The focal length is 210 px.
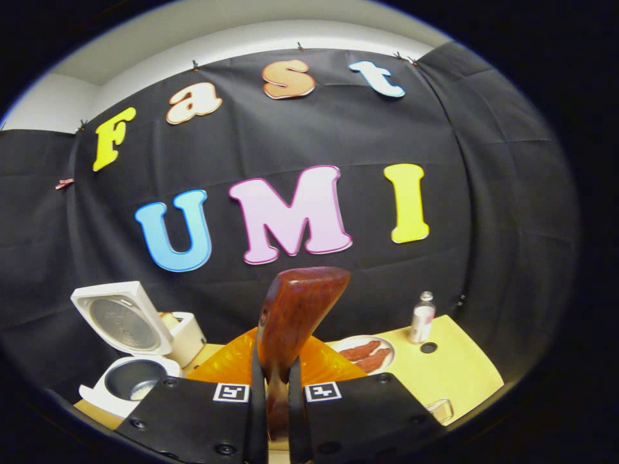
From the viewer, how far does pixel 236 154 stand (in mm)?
638

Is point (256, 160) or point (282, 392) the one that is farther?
point (256, 160)

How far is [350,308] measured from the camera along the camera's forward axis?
2.333ft

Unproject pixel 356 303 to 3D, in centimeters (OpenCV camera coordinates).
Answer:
(18.2, 29.7, 71.3)

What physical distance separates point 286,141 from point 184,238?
1.753 ft

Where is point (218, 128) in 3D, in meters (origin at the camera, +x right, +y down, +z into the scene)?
(-0.314, -0.441, 0.620)

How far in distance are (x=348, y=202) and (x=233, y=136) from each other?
1.586 ft

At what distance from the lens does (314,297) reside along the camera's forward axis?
3.01 inches

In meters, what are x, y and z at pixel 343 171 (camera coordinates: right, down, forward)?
(0.122, -0.233, 0.679)

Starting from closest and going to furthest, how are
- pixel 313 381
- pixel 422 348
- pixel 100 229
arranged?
1. pixel 313 381
2. pixel 422 348
3. pixel 100 229

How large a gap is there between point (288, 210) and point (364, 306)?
0.489m

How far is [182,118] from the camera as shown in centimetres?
59.0

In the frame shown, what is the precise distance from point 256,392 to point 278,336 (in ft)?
0.112

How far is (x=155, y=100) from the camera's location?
0.563m

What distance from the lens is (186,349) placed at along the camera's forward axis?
45.9 cm

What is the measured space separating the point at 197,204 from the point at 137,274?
0.459m

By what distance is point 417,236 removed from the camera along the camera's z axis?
73.8cm

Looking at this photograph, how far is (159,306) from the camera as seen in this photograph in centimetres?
63.5

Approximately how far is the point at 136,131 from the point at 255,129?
581 mm

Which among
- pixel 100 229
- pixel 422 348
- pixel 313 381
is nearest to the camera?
pixel 313 381

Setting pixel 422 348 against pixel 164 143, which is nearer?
pixel 422 348

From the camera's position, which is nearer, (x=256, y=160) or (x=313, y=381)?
(x=313, y=381)

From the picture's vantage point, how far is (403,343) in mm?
517
